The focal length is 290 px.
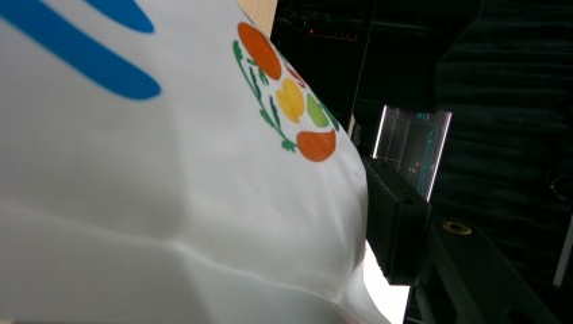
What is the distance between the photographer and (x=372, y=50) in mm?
1524

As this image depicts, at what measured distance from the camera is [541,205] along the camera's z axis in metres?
1.495

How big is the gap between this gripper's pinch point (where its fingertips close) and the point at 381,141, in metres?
1.458

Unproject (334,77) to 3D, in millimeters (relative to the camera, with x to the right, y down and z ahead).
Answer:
(289, -503, 1756)

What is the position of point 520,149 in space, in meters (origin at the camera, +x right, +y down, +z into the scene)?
(1.196, -0.064, 1.483)

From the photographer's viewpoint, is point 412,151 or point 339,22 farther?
point 339,22

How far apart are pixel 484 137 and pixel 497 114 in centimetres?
12.9

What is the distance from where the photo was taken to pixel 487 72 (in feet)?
4.834

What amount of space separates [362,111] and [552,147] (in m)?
0.938

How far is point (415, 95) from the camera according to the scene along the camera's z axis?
1.378 metres

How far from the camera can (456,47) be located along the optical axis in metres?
1.489

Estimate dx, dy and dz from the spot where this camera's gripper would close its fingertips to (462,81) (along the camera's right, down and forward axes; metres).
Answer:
(0.902, -0.419, 1.391)

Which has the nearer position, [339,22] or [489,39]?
[489,39]

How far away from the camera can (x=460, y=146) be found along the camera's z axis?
155.3 centimetres

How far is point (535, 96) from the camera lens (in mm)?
1434

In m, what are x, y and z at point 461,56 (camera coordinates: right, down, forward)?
(0.896, -0.541, 1.490)

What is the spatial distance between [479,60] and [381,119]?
23.12 inches

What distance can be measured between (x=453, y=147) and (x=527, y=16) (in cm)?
68.9

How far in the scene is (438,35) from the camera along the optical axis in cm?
144.5

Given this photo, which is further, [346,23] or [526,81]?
[346,23]

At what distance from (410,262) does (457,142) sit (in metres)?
1.723

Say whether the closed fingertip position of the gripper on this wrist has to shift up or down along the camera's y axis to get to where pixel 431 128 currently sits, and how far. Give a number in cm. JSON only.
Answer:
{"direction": "up", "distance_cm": 16.0}

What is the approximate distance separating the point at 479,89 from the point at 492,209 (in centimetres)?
64.1

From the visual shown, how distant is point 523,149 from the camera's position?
1.480m
